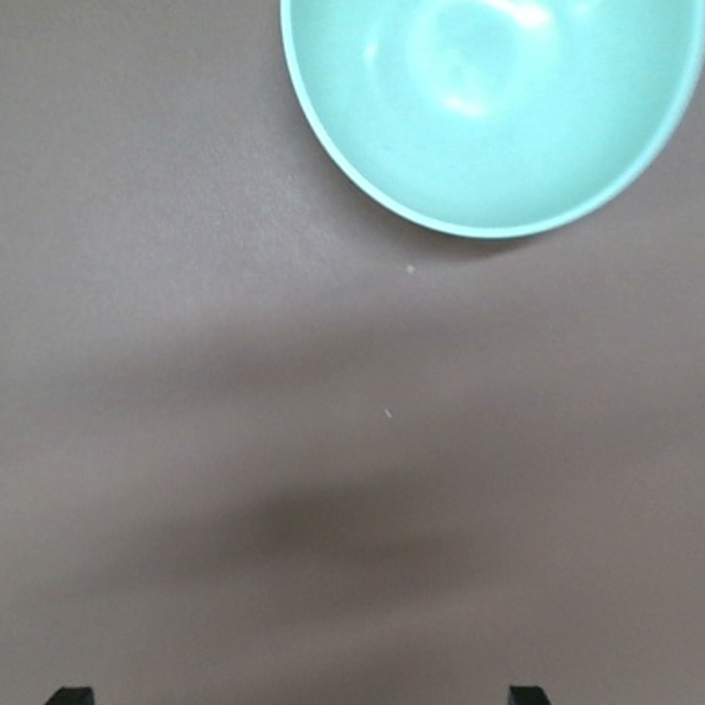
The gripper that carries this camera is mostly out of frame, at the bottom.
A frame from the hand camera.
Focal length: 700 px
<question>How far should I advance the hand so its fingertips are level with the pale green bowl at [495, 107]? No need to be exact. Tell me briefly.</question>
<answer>About 12 cm, forward only.</answer>
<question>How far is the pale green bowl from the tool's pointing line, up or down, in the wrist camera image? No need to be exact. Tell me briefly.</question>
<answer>Shift 18 cm up to line up.</answer>
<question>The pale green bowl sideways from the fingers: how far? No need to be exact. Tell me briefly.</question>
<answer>About 7 cm to the right, I think.</answer>
